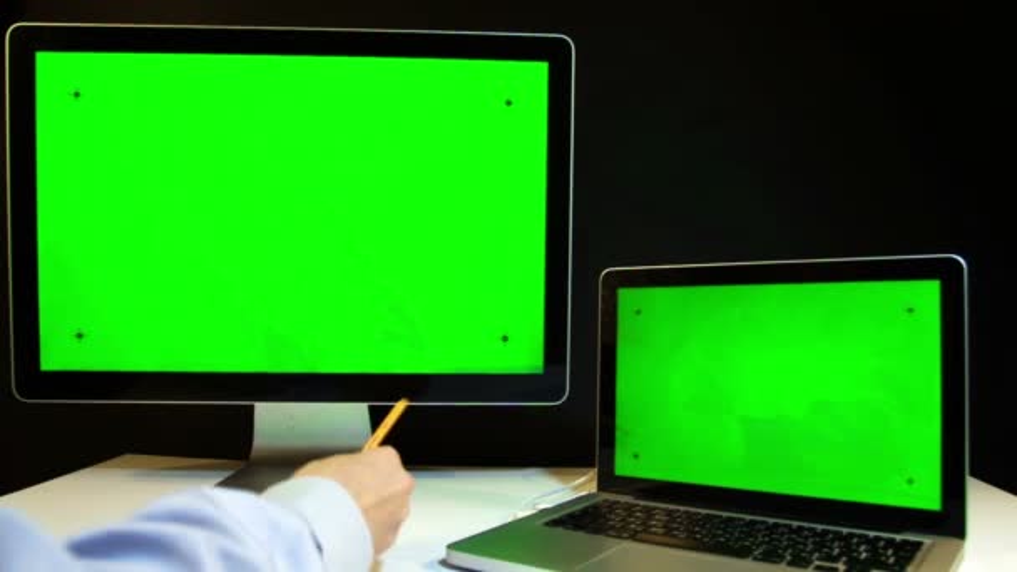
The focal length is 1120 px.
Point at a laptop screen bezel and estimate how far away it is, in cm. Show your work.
Position in the image: (792, 502)
Edge pixels: (601, 372), (965, 402)
Span in pixels = √((965 − 601)² + (402 − 372)²) = 365 px
Actual span ≈ 30.5 cm
Distance from the camera = focal length × actual span ÷ span in pixels = 1120 × 30.5 ÷ 365 = 93.6 cm
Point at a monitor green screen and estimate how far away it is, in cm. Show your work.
Position in the image: (291, 211)
Edge pixels: (40, 206), (542, 221)
Span in pixels = √((542 − 40)² + (221 − 206)²) = 502 px
Actual span ≈ 50.0 cm
Distance from the camera = focal length × actual span ÷ span in pixels = 1120 × 50.0 ÷ 502 = 111.6 cm
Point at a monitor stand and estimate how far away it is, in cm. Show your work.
Position in the image: (298, 439)
Edge pixels: (218, 484), (367, 408)
Span in pixels = √((367 − 218)² + (484 − 408)²) = 167 px
Actual span ≈ 17.2 cm
Distance from the camera = focal length × actual span ÷ span in pixels = 1120 × 17.2 ÷ 167 = 115.4 cm
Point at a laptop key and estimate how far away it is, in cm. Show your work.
Position in the image: (695, 546)
Edge pixels: (633, 537), (751, 554)
Span in pixels = √((751 − 633)² + (554 − 537)²) = 119 px
Actual span ≈ 9.1 cm
Distance from the camera = focal length × actual span ÷ span in pixels = 1120 × 9.1 ÷ 119 = 85.6 cm
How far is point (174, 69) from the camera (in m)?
1.110
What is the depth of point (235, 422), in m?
1.310
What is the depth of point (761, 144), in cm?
127.9
